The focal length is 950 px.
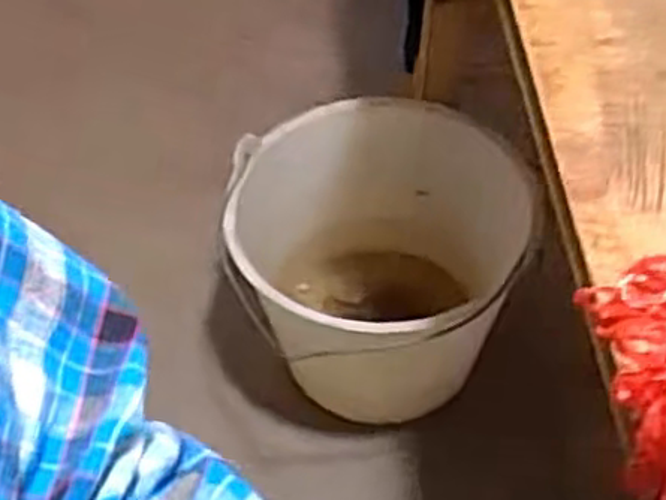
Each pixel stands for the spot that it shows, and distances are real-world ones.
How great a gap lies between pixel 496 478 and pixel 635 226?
0.703 metres

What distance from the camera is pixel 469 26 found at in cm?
107.7

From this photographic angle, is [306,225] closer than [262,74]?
Yes

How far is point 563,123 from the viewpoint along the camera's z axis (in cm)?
49.8

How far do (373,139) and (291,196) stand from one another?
14.2cm

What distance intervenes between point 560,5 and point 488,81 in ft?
1.869

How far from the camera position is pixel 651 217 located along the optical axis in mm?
446

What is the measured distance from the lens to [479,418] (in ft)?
3.612

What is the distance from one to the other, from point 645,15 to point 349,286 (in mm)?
654

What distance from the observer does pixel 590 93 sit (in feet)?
1.685

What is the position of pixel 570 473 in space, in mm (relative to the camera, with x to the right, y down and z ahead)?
(260, 245, 1042)

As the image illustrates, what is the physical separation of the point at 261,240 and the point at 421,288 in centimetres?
22.1

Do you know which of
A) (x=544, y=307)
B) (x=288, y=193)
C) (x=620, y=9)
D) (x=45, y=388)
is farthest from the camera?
(x=288, y=193)

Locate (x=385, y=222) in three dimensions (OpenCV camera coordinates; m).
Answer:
(0.063, -0.033, 1.144)

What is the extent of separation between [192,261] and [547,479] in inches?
19.40

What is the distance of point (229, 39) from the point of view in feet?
5.752

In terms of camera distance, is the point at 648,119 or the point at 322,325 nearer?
the point at 648,119

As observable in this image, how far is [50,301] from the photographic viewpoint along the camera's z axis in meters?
0.272

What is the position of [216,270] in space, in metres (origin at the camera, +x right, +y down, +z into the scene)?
(-0.144, 0.025, 1.164)

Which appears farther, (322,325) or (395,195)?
(395,195)

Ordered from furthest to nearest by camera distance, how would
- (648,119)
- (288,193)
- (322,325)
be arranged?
1. (288,193)
2. (322,325)
3. (648,119)

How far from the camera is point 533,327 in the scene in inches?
40.94

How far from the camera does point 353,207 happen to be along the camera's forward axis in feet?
3.789
